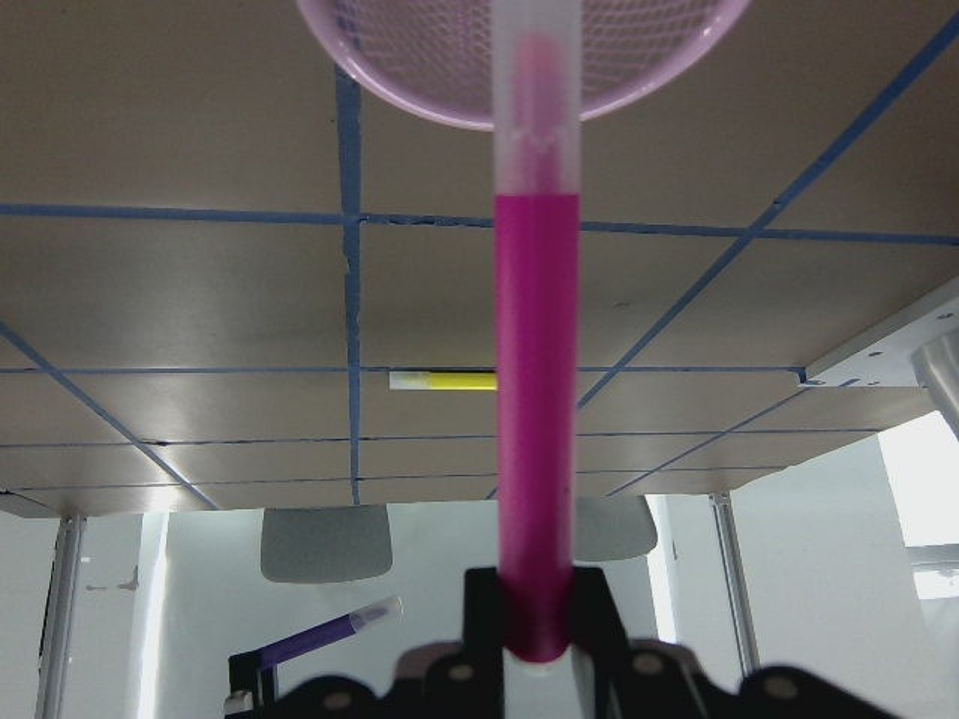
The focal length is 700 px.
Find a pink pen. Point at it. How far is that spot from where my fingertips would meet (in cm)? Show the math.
Where the fingertips would meet: at (533, 610), depth ≈ 16.0 cm
Pink pen: at (534, 30), depth ≈ 10.6 cm
Ahead = object depth − fingertip depth = 10.6 − 16.0 = -5.4 cm
Right of the fingertips ≈ -0.4 cm
Down from the fingertips ≈ -10.8 cm
Straight-line distance = √(ahead² + right² + down²) = √((-5.4)² + (-0.4)² + (-10.8)²) = 12.1 cm
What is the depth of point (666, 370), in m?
0.657
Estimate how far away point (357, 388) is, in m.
0.649
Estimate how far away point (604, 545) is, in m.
1.859
